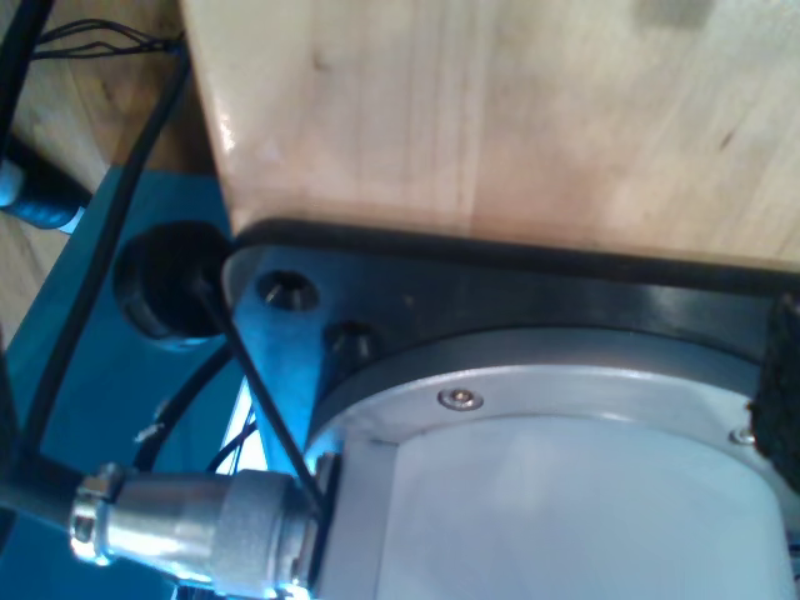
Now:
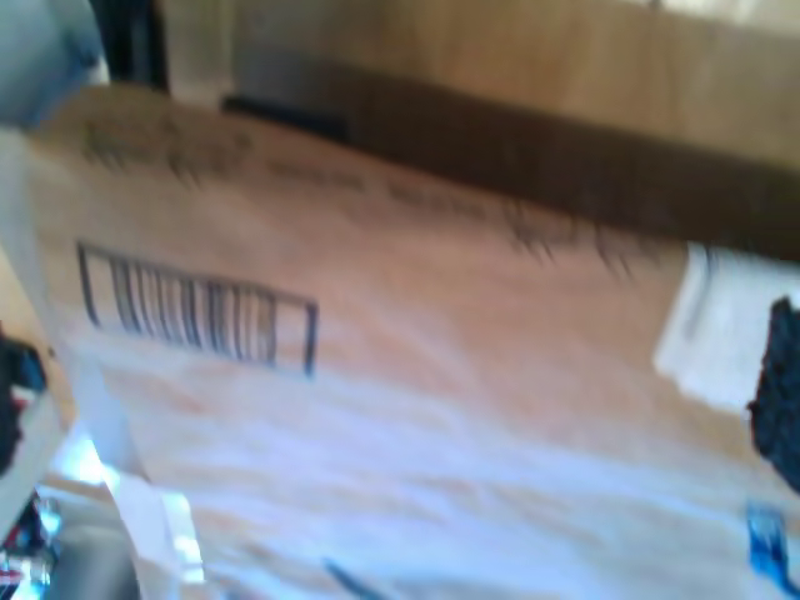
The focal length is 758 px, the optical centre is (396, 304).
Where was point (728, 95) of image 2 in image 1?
out of view
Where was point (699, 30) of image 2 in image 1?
out of view
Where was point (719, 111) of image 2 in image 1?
out of view
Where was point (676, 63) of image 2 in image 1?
out of view
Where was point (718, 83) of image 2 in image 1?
out of view
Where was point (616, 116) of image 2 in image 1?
out of view
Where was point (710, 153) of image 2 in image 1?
out of view
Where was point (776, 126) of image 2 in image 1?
out of view
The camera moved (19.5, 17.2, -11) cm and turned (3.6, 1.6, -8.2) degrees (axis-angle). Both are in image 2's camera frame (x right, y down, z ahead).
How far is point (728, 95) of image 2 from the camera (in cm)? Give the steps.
In image 1: out of view, so can't triangulate
Depth ~ 25.2 cm
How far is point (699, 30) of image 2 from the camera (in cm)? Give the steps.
In image 1: out of view, so can't triangulate
Depth ~ 24.0 cm
